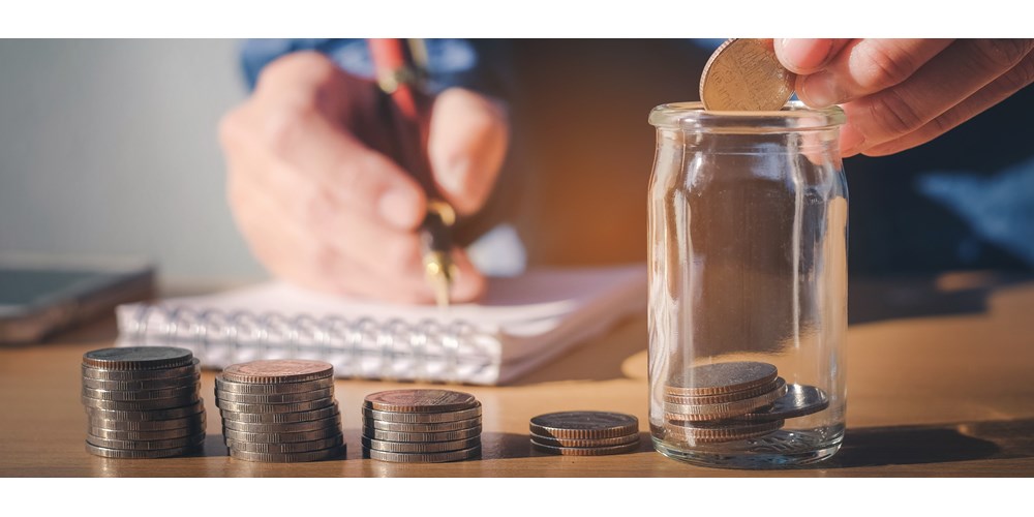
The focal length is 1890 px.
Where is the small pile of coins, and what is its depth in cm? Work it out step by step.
Location: (734, 402)
Opposite edges: (664, 408), (825, 394)
Size in the image = √((825 - 664)² + (408 - 394)²) = 162 px
Physical size ≈ 3.5 cm
Distance from the camera = focal length × physical size / size in the image = 1890 × 3.5 / 162 = 40.8 cm
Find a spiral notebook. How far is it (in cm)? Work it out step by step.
Location: (397, 331)
Opposite edges: (120, 335), (645, 306)
Size in the image = √((645 - 120)² + (335 - 306)²) = 526 px
Physical size ≈ 14.4 cm
Distance from the camera = focal length × physical size / size in the image = 1890 × 14.4 / 526 = 51.7 cm
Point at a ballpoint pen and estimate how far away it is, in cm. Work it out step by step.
Location: (413, 151)
Opposite edges: (390, 39), (448, 306)
Size in the image = √((448 - 390)² + (306 - 39)²) = 273 px
Physical size ≈ 8.7 cm
Distance from the camera = focal length × physical size / size in the image = 1890 × 8.7 / 273 = 60.2 cm
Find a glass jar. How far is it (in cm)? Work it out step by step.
Location: (746, 285)
Opposite edges: (746, 112), (746, 465)
Size in the image = 465 - 112 = 353 px
Physical size ≈ 7.7 cm
Distance from the camera = focal length × physical size / size in the image = 1890 × 7.7 / 353 = 41.2 cm
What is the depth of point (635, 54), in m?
0.75
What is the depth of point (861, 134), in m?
0.44
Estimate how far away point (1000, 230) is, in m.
0.75
